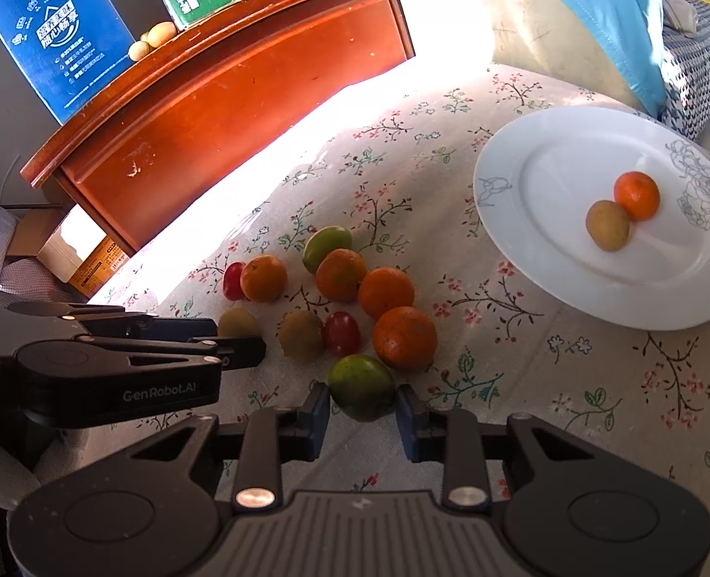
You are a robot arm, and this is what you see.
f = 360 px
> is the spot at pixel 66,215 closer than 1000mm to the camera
yes
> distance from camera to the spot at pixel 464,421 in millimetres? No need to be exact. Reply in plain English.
Depth: 86mm.
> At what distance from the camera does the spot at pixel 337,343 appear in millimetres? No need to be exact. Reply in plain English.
That's 189mm.
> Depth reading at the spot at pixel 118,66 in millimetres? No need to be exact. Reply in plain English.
Its depth is about 300mm.
